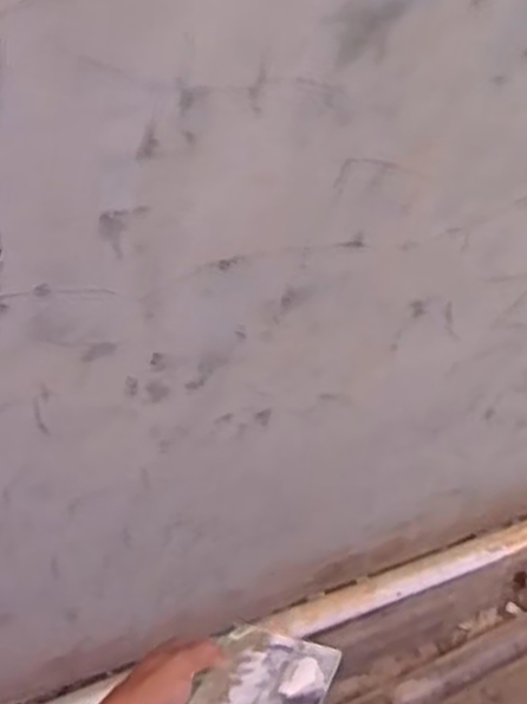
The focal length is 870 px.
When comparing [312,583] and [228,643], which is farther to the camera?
[312,583]

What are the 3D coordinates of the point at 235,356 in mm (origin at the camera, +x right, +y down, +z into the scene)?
(-19, 3, 566)

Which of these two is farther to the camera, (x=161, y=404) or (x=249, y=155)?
(x=161, y=404)

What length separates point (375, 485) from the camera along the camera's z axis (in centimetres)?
98.4

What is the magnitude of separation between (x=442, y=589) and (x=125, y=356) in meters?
0.985

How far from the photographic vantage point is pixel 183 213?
0.414 metres

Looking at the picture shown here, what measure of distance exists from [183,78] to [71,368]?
0.216 meters

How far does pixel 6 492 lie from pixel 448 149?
1.265 feet

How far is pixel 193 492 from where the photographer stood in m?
0.757

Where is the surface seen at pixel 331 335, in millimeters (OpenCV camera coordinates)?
(45, -12, 596)

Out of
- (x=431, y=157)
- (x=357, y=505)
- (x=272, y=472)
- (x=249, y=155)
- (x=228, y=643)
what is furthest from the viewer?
(x=357, y=505)

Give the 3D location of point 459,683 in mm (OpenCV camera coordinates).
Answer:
(280, 478, 1333)

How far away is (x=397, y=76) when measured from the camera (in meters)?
0.390

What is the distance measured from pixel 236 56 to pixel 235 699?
1.380 feet

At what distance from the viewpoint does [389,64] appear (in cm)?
38.1

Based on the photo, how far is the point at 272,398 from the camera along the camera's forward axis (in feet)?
2.153

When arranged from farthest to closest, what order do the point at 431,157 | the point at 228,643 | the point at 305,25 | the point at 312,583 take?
the point at 312,583 → the point at 228,643 → the point at 431,157 → the point at 305,25

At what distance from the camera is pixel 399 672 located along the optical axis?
1.318 meters

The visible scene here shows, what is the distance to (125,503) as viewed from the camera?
0.729m

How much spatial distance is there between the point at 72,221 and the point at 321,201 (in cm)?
13.6

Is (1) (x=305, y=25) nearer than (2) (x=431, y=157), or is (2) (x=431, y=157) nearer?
(1) (x=305, y=25)

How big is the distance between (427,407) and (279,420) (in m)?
0.163

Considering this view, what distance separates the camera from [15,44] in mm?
291
